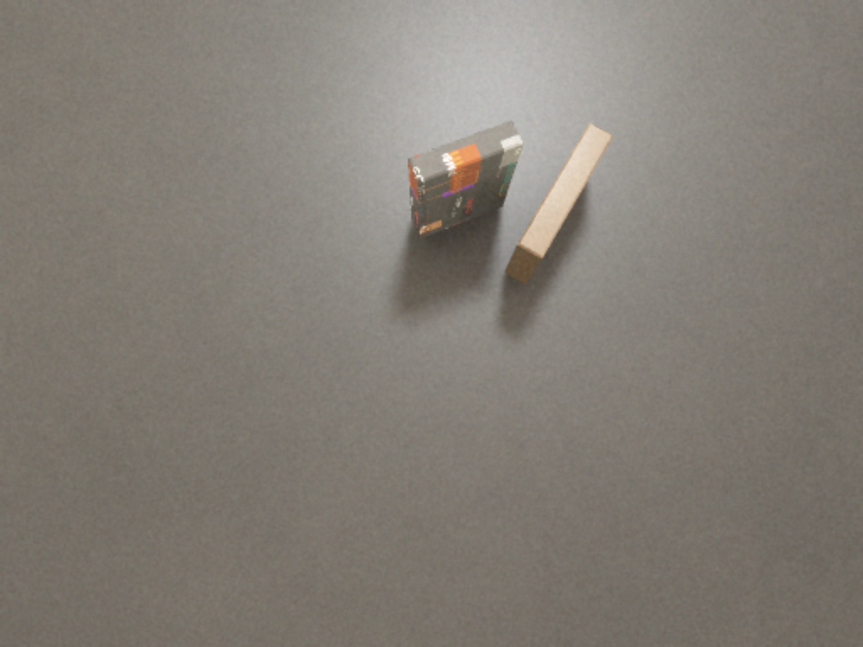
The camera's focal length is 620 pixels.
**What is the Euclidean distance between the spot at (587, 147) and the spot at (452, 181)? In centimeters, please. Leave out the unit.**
5.8

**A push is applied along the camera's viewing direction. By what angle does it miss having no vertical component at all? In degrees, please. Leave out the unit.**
79

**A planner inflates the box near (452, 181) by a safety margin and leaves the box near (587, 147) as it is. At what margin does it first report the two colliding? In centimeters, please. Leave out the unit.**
1.6

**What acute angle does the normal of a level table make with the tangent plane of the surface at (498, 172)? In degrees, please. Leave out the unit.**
0

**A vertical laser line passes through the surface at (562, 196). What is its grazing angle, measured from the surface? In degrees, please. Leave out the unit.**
90

